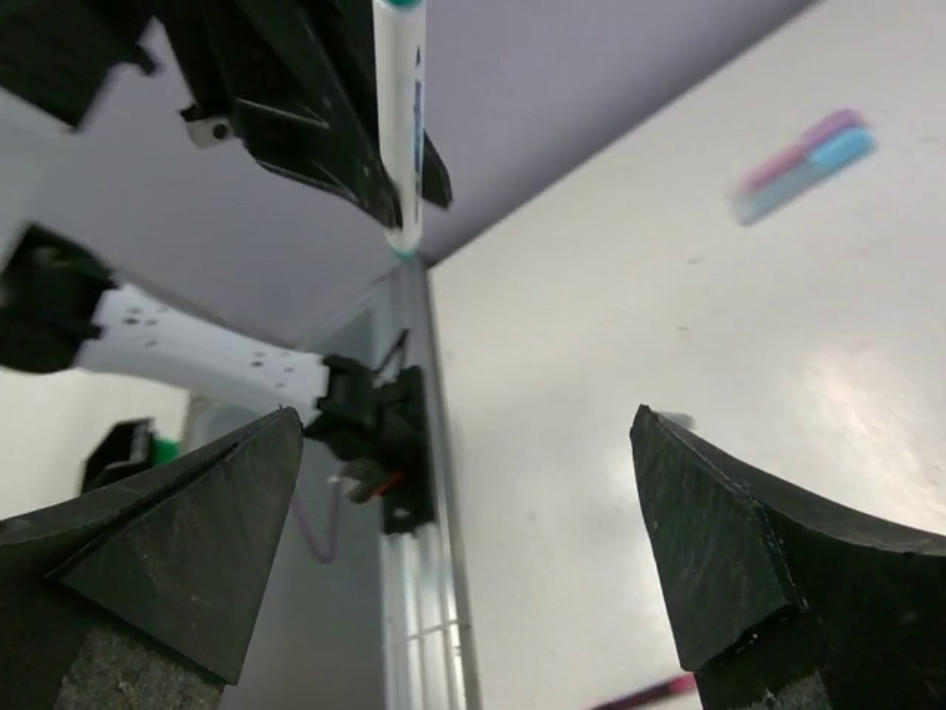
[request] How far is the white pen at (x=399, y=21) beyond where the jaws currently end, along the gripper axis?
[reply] Roughly 0.066 metres.
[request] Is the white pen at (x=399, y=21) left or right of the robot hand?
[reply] Left.
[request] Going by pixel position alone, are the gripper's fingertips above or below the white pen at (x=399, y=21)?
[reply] Below.
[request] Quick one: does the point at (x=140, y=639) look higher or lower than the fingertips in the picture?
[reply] Lower.
